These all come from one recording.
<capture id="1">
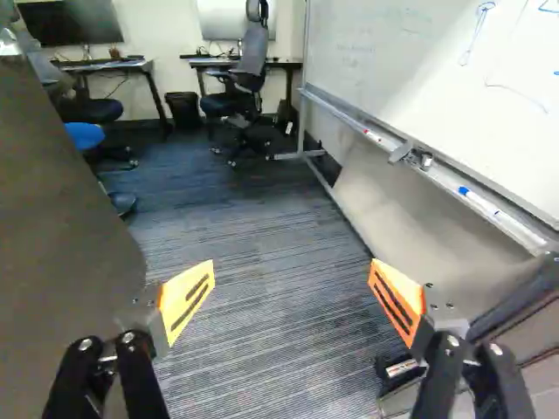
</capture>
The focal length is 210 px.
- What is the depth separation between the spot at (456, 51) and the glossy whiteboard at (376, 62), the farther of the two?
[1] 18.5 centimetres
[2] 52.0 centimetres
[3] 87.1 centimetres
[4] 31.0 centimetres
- [4]
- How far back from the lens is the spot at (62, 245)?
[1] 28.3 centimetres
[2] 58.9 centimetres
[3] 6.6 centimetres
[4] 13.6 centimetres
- [2]
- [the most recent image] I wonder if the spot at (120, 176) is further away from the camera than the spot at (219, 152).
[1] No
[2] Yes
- [1]
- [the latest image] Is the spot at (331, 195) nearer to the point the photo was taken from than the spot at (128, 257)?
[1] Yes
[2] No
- [2]
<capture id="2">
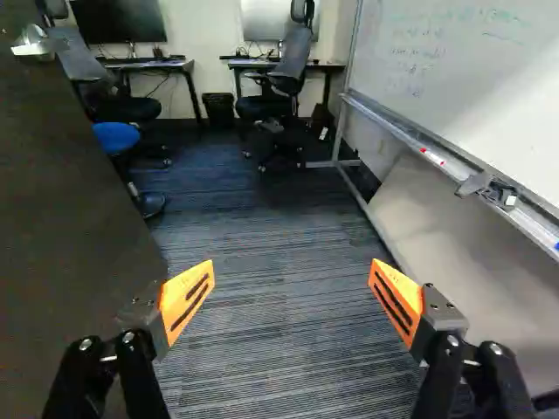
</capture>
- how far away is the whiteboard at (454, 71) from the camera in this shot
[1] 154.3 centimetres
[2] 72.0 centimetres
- [2]
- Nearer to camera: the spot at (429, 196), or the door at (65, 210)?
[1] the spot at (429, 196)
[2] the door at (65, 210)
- [2]
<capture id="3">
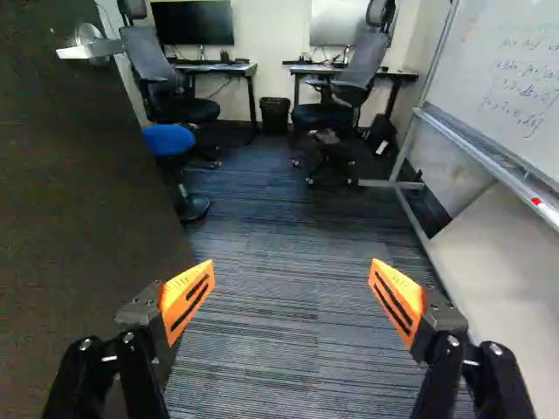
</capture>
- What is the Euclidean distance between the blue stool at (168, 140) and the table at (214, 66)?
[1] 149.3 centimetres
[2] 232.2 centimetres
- [1]
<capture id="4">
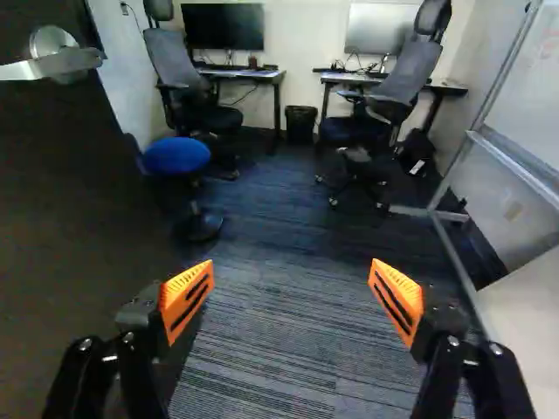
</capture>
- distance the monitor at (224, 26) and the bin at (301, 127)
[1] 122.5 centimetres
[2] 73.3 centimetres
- [1]
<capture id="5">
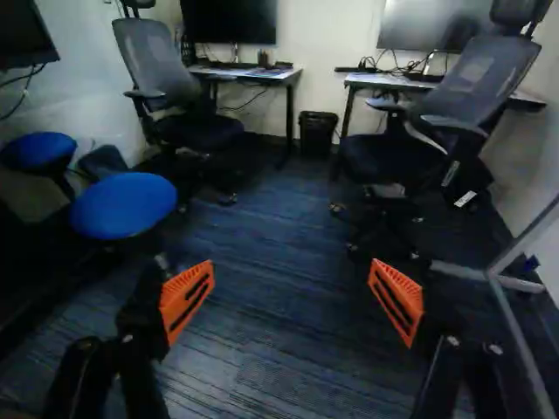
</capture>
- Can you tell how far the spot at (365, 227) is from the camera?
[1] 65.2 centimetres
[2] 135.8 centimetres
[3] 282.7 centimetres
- [2]
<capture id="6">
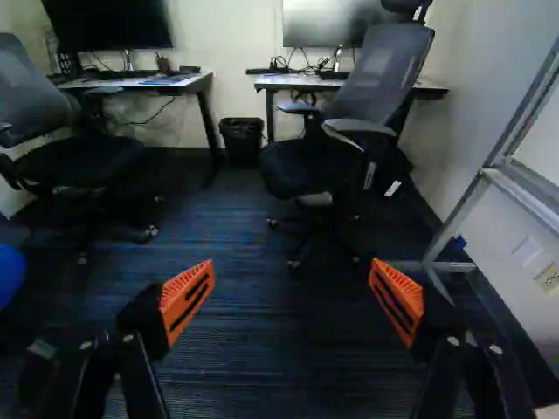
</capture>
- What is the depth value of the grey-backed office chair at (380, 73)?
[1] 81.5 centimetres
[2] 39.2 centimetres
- [1]
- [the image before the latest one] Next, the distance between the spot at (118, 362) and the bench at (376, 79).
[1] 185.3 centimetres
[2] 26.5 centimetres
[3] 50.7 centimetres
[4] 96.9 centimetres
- [1]
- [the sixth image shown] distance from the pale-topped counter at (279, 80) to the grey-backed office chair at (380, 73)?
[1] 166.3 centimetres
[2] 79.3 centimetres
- [2]
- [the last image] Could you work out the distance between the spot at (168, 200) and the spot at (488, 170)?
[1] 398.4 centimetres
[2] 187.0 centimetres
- [2]
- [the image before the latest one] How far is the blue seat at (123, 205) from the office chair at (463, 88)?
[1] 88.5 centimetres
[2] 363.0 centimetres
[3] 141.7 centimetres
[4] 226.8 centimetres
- [3]
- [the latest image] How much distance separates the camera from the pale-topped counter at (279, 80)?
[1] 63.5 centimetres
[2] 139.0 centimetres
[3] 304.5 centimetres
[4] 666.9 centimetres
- [2]
